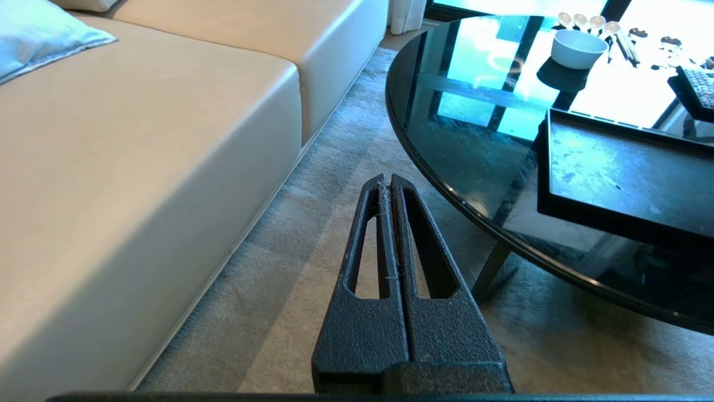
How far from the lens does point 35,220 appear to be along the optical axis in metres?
0.47

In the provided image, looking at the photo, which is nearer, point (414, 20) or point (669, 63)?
point (669, 63)

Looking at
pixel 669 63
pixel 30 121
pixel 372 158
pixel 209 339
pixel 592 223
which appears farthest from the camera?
pixel 372 158

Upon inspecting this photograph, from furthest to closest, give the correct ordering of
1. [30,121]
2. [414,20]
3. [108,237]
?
[414,20]
[30,121]
[108,237]

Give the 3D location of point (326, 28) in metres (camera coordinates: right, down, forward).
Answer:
(-0.085, -0.484, 0.983)

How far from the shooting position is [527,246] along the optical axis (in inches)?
18.96

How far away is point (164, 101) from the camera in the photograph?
0.67 m

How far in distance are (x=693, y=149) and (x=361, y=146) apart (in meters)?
0.91

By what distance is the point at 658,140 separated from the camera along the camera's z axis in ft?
2.11

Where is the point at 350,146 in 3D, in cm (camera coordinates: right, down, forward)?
(-2.8, -22.4, 132.2)

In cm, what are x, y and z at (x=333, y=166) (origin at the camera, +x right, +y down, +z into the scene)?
(-8.3, -14.3, 124.7)

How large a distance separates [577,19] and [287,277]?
1.11m

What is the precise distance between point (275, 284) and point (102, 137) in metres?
0.50

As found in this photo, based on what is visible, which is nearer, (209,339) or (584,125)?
(584,125)

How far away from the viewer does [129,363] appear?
56.9 cm

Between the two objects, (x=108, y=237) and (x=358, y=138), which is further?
(x=358, y=138)

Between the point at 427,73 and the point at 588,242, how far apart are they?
1.573 ft

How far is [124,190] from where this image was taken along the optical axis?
520mm

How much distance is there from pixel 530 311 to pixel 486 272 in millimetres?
240

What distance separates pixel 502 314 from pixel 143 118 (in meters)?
0.87

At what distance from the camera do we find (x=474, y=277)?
0.96 meters

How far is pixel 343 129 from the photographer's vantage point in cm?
138.6

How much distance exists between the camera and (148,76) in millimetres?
729
